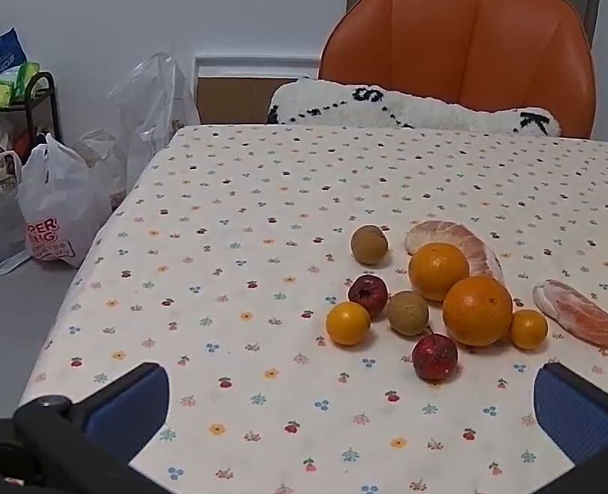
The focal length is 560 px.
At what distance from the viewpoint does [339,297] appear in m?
0.355

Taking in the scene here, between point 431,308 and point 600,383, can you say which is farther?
point 431,308

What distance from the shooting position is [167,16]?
166.5cm

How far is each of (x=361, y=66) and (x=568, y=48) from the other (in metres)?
0.358

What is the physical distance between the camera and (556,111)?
81.0cm

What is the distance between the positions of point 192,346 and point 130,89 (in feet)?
4.575

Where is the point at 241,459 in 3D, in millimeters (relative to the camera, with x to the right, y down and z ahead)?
(-31, 100, 247)

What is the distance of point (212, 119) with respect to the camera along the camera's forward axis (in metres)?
1.766

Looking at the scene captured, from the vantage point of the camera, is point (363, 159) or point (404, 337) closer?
point (404, 337)

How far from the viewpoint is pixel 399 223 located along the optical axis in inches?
17.21

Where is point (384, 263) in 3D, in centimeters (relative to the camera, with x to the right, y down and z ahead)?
(5.6, 1.2, 38.9)

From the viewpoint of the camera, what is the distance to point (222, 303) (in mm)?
347

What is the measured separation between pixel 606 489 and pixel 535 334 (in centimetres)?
25.9

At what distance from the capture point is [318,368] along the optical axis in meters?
0.301

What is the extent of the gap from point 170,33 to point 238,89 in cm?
30.8

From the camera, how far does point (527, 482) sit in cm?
23.3

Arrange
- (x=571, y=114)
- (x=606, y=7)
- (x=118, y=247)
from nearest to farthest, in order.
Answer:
(x=118, y=247), (x=571, y=114), (x=606, y=7)

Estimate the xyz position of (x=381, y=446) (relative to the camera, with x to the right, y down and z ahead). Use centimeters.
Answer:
(3.6, 9.7, 25.5)

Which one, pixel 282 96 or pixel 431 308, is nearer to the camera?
pixel 431 308

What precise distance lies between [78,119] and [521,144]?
1660 millimetres

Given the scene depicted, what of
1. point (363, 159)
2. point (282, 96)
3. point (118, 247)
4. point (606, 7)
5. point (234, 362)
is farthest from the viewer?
point (606, 7)

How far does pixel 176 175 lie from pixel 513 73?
0.644m

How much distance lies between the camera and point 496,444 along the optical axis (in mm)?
254
